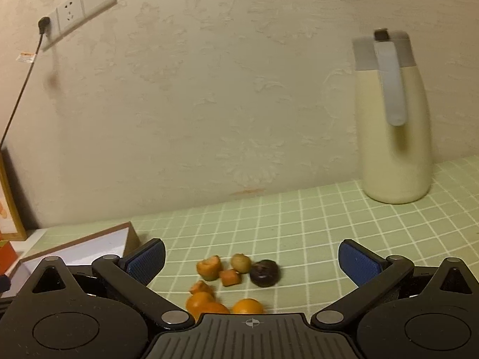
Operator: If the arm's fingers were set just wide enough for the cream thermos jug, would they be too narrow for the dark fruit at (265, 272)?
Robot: no
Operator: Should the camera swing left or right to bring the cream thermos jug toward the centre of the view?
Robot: right
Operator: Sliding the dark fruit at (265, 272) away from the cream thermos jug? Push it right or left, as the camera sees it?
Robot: left
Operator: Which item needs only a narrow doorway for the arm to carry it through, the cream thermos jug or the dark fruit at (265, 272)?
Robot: the dark fruit
